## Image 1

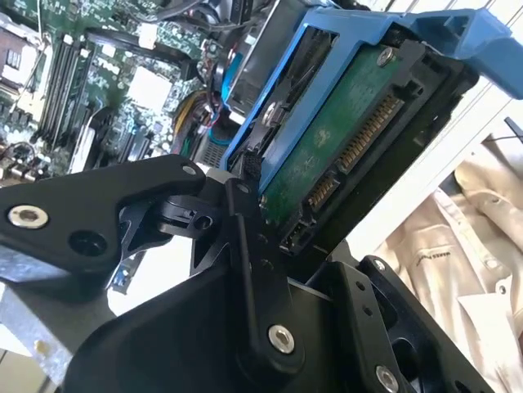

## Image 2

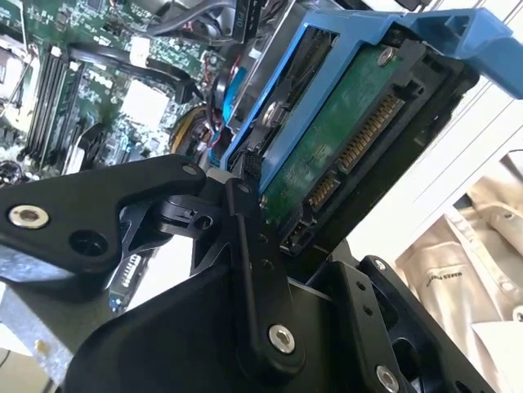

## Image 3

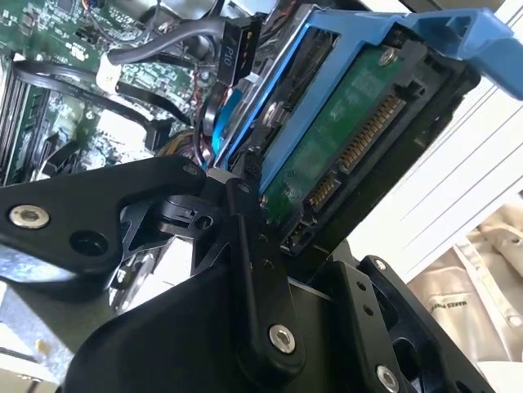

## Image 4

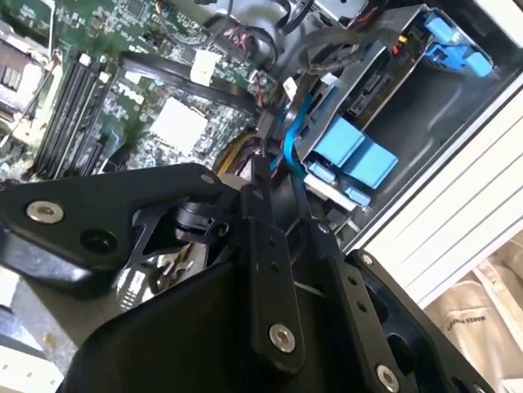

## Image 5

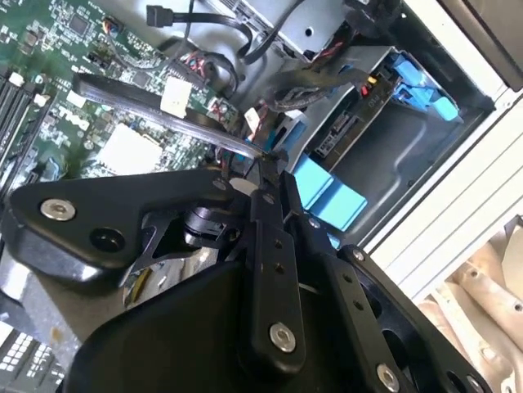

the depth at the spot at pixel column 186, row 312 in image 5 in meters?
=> 0.067
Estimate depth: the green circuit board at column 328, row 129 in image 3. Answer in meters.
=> 0.110
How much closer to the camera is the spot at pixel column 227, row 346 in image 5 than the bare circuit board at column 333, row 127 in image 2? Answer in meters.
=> 0.042
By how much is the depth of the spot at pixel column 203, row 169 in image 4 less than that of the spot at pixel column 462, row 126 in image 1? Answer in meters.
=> 0.352
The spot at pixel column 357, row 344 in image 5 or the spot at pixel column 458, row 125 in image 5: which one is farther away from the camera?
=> spot at pixel column 458, row 125 in image 5
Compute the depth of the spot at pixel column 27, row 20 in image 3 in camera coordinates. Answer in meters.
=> 0.284
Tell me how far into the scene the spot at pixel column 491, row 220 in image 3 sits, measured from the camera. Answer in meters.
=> 0.715
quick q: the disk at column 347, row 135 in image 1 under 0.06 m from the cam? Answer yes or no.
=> No
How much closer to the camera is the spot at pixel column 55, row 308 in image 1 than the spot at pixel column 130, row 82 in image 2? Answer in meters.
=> 0.305
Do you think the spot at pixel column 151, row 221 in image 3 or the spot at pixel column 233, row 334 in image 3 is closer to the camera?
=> spot at pixel column 233, row 334 in image 3
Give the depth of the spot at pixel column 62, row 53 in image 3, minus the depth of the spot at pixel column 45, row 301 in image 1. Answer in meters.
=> 0.239
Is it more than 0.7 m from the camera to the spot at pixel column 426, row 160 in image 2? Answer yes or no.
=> No
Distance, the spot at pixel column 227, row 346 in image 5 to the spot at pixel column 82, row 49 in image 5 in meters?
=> 0.285
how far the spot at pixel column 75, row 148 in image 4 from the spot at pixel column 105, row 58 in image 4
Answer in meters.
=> 0.096
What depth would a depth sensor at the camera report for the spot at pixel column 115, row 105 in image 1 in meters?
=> 0.421
